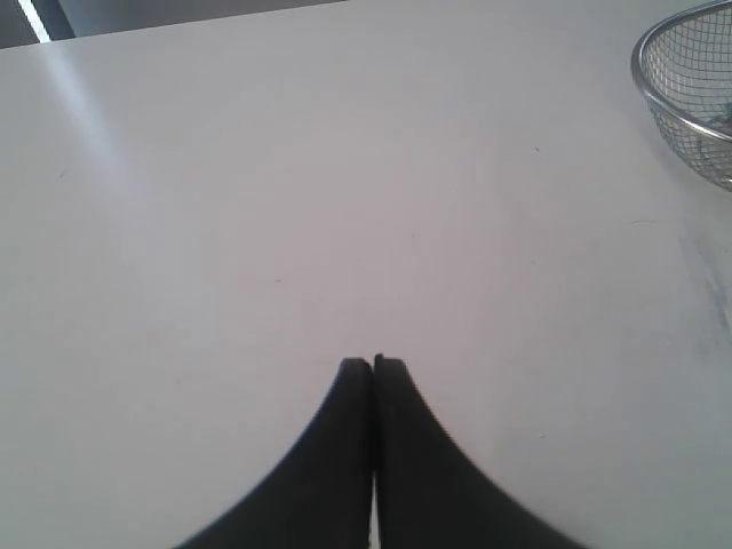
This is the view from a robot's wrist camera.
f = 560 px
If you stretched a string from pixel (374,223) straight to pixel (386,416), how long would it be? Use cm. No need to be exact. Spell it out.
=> Twenty-seven centimetres
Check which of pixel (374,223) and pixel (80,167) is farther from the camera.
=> Pixel (80,167)
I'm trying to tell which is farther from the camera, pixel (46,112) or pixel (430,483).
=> Pixel (46,112)
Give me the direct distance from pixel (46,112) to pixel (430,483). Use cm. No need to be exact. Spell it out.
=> Fifty-seven centimetres
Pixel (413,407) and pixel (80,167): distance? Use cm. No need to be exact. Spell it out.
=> Forty-three centimetres
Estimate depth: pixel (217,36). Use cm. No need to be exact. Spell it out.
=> Sixty-two centimetres
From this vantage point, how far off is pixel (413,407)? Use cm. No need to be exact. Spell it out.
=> Ten centimetres
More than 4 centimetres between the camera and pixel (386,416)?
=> Yes
